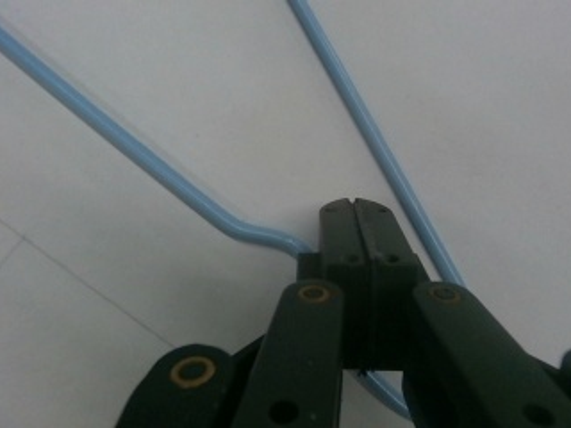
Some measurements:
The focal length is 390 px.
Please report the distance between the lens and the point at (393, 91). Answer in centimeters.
Approx. 11.9 centimeters

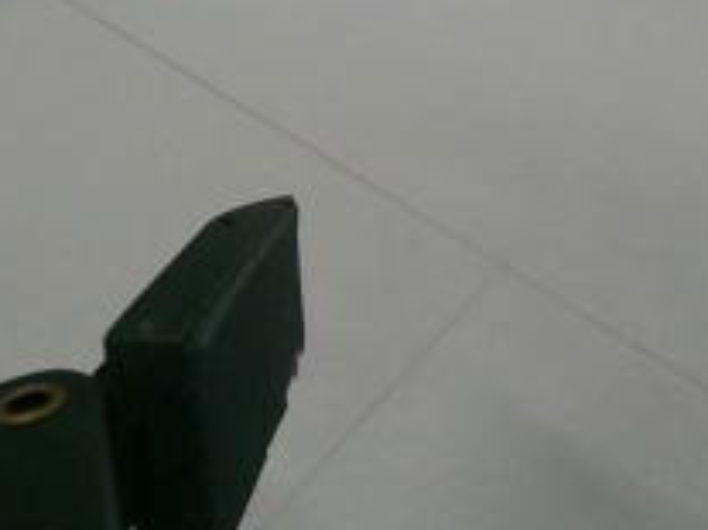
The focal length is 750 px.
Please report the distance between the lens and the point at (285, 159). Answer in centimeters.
Approx. 20.8 centimeters

